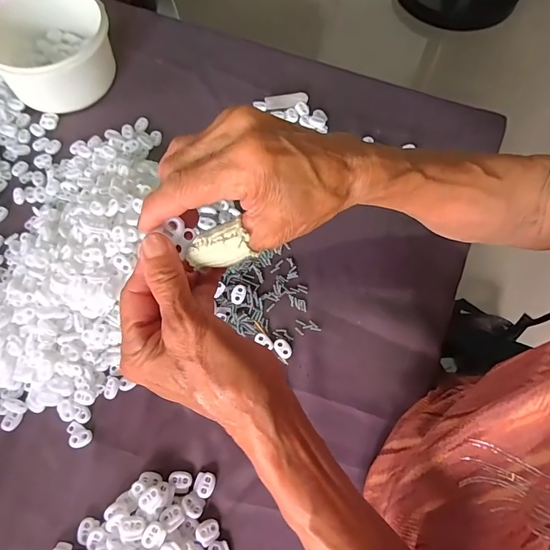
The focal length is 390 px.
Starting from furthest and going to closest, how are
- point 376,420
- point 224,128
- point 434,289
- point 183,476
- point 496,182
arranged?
point 434,289 > point 376,420 > point 183,476 > point 496,182 > point 224,128

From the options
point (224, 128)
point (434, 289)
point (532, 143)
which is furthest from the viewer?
point (532, 143)

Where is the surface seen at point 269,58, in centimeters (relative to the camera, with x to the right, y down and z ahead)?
(-1.0, -30.8, 59.8)

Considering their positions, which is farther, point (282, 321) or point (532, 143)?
point (532, 143)

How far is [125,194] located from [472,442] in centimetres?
40.8

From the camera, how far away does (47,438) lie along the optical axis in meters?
0.38

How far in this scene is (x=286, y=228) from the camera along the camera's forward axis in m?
0.21

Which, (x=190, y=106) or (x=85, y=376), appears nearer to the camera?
(x=85, y=376)

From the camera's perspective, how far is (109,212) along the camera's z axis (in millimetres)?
427

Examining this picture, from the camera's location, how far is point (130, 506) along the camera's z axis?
34.4 centimetres

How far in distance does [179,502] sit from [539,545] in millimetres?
283

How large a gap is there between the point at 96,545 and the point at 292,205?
0.34 metres

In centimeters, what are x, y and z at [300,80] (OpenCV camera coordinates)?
(3.5, -26.6, 57.7)

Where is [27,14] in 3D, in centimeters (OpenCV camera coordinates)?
(-33.3, -34.6, 55.0)

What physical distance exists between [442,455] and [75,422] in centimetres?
34.0

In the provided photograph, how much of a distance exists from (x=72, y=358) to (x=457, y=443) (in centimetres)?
35.5

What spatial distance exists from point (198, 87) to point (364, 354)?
0.45 meters

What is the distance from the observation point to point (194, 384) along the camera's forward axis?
0.634 feet

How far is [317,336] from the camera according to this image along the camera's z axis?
0.43 meters

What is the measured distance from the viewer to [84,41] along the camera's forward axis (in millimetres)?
595

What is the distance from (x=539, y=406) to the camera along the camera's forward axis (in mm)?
242

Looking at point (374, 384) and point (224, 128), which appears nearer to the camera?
point (224, 128)

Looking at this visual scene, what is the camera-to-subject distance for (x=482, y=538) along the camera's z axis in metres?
0.25
